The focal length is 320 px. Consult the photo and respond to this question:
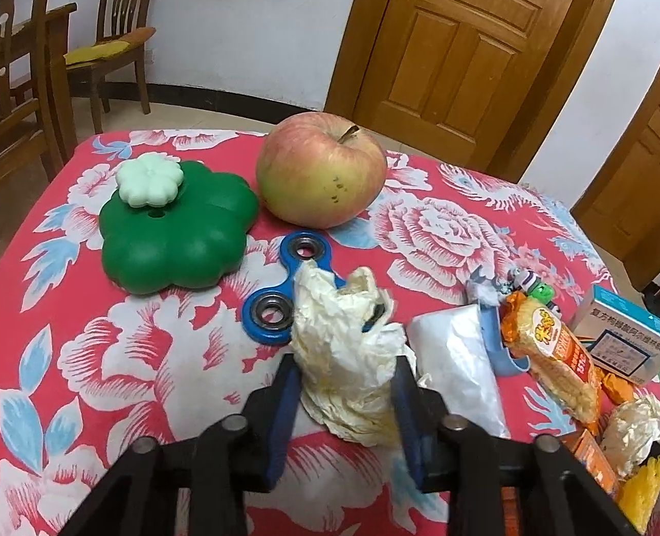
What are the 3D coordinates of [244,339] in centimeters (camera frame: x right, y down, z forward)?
(-3.9, 3.2, 13.8)

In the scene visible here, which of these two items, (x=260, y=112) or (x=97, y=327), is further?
(x=260, y=112)

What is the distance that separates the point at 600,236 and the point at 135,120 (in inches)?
111.37

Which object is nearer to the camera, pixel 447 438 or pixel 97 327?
pixel 447 438

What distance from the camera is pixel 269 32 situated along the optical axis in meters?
1.11

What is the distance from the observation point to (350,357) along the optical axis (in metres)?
0.10

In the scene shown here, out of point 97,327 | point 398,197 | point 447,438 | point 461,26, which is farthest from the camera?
point 461,26

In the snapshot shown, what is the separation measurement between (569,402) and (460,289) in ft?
0.34

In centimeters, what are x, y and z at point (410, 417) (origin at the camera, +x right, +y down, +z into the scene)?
(2.3, 4.3, 8.1)

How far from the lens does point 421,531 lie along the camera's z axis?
0.09 m

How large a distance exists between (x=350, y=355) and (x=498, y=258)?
0.557ft

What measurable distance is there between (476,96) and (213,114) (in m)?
1.34

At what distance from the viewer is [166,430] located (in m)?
0.10

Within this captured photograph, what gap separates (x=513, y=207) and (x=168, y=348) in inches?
12.62

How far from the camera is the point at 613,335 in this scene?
0.451 feet

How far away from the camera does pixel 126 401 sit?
0.11 metres

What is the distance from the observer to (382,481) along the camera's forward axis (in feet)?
0.35

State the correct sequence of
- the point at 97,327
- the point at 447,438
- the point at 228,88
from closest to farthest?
the point at 447,438, the point at 97,327, the point at 228,88

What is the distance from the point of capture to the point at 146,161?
0.470 ft

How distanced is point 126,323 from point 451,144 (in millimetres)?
1685

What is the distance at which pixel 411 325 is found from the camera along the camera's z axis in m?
0.14

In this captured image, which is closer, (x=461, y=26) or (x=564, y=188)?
(x=461, y=26)

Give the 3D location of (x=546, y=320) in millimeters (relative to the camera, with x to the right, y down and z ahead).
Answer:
(127, 30, 153)
